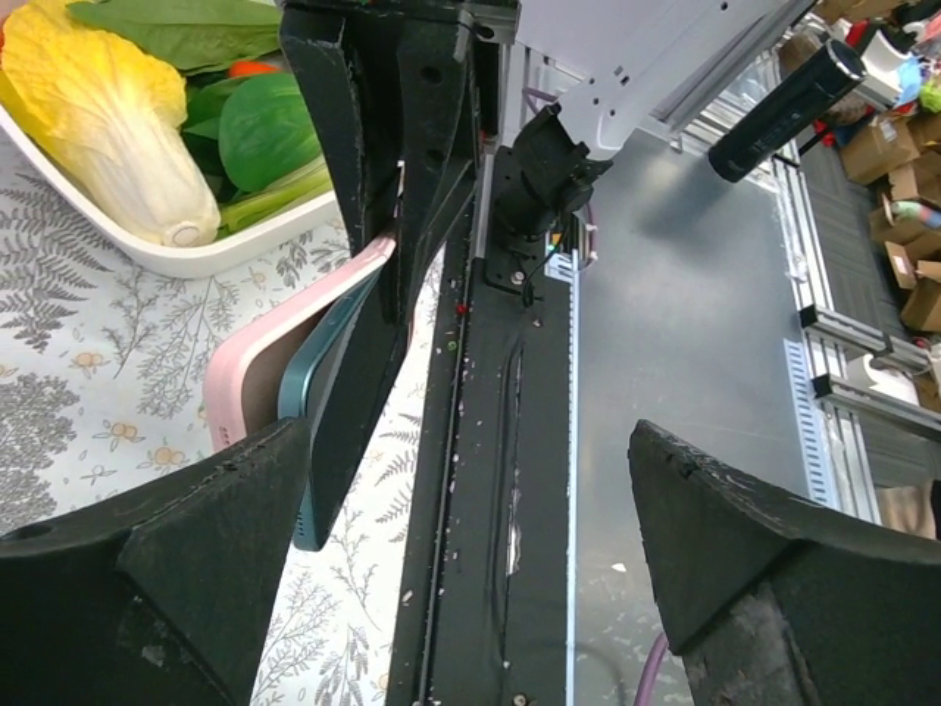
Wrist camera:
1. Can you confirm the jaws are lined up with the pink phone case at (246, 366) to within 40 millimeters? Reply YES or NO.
NO
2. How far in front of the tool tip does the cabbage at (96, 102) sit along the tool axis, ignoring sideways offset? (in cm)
33 centimeters
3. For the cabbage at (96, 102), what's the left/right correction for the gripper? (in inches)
11 inches to the left
